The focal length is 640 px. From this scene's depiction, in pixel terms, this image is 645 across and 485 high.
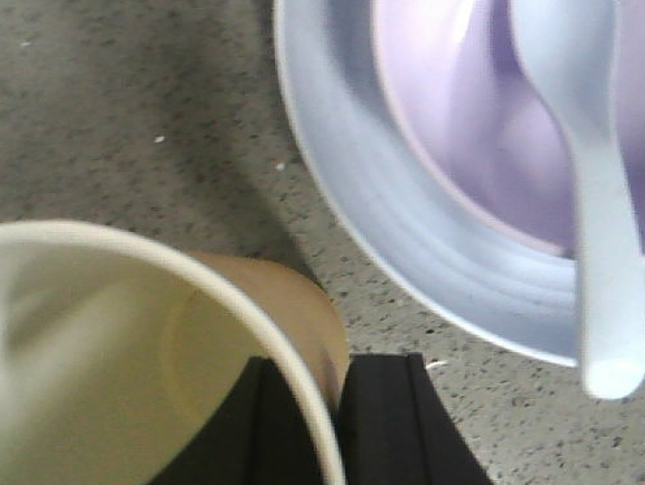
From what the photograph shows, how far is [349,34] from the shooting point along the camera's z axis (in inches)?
8.60

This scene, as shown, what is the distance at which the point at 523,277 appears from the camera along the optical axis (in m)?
0.22

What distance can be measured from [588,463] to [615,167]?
11.5 centimetres

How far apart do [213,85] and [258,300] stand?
160mm

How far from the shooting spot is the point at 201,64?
0.766 ft

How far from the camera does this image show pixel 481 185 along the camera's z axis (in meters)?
0.19

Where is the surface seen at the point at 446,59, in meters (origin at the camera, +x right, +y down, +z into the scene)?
(0.041, -0.061, 0.215)

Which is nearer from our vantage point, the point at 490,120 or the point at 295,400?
the point at 295,400

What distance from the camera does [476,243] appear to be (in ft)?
0.71

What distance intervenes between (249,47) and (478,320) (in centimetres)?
12.5

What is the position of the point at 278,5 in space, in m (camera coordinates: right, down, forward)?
(-0.014, -0.073, 0.201)

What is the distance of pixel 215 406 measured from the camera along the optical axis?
17.8 cm

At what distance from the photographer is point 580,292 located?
155mm

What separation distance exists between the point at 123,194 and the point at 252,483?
0.18 m

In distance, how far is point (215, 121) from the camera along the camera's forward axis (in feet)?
0.77

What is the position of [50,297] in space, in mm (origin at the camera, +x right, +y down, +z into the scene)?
(-55, 11, 134)

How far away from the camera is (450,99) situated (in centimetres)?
21.2

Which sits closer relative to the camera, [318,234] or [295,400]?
[295,400]

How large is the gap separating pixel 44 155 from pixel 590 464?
222 millimetres

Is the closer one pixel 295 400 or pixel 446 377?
pixel 295 400

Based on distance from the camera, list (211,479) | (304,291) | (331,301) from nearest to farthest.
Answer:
(211,479) → (304,291) → (331,301)

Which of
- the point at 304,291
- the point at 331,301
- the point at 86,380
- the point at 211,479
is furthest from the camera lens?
the point at 331,301

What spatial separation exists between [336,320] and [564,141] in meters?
0.09
